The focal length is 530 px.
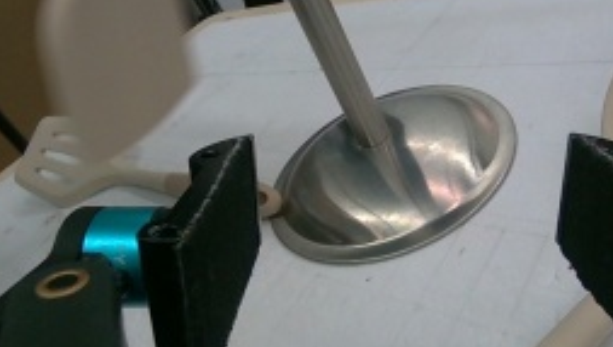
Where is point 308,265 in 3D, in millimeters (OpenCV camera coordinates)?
(2, 46, 265)

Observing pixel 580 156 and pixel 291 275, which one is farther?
pixel 291 275

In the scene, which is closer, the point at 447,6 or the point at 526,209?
the point at 526,209

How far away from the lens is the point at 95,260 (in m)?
0.071

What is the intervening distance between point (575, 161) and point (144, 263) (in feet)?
0.250

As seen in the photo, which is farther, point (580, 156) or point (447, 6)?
point (447, 6)

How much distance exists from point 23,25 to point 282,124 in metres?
1.815

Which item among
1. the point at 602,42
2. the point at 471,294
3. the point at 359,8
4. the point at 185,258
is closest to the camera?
the point at 185,258

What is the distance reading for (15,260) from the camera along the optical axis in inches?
16.50

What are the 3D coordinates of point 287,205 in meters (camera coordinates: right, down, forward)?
(-0.010, 0.018, 0.303)

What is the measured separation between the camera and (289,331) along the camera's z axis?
0.238 metres

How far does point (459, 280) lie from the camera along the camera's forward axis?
215 millimetres

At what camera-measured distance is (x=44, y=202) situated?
19.09 inches

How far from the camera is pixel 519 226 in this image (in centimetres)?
22.1

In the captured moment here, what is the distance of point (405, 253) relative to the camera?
0.788ft

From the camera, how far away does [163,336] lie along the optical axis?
73mm

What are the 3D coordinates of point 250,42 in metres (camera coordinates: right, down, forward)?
(-0.059, -0.144, 0.580)

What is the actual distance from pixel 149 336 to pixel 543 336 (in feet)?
0.634

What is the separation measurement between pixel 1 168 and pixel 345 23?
1767mm

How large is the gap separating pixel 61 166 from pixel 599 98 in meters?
0.421

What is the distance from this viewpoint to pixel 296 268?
0.268 metres

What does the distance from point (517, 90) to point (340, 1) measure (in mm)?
311

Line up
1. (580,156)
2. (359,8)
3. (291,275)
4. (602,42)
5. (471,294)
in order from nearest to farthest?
(580,156) → (471,294) → (291,275) → (602,42) → (359,8)
